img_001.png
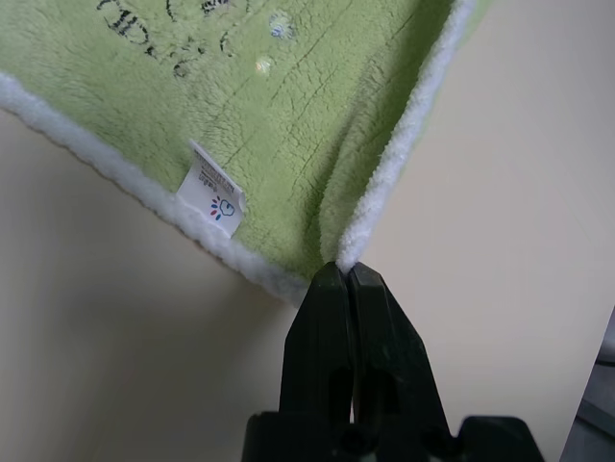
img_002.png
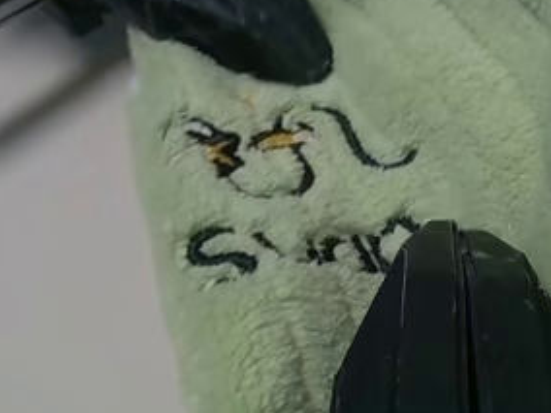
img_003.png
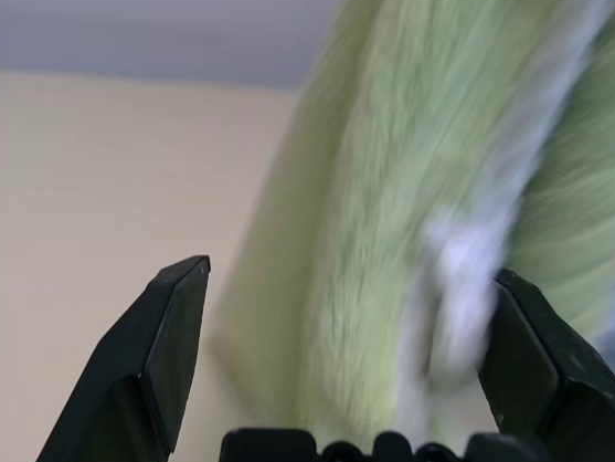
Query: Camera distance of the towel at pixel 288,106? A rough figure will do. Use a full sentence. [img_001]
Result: Seen from the camera, the towel at pixel 288,106 lies at a depth of 0.14 m.
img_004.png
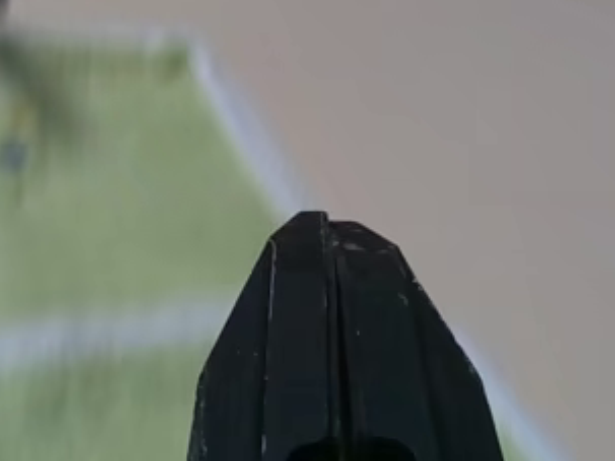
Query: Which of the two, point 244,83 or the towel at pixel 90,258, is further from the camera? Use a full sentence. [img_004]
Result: Comparing the towel at pixel 90,258 and point 244,83, the more distant object is point 244,83.
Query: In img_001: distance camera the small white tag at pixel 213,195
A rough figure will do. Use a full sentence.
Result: The distance from the camera to the small white tag at pixel 213,195 comes out to 0.13 m.
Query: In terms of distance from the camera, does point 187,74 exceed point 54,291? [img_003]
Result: Yes.
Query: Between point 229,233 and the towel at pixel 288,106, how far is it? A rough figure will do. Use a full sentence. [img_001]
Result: A straight line from the towel at pixel 288,106 to point 229,233 would be 0.05 m long.
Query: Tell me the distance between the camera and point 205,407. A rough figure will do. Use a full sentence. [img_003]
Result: From the lens, point 205,407 is about 0.26 m away.
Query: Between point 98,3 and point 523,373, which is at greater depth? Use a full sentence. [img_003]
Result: As for point 98,3 and point 523,373, the farther away is point 98,3.
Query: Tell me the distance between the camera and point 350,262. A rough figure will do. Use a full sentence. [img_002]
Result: Looking through the camera, point 350,262 is about 0.13 m away.
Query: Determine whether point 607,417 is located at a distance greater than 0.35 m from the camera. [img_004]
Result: No.
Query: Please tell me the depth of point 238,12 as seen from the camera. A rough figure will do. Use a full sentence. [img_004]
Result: The distance from the camera to point 238,12 is 0.45 m.
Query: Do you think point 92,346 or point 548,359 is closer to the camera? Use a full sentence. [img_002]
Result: In the comparison between point 92,346 and point 548,359, the closer to the camera is point 548,359.
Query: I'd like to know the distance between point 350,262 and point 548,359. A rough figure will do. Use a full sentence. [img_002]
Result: The distance of point 350,262 from point 548,359 is about 0.05 m.
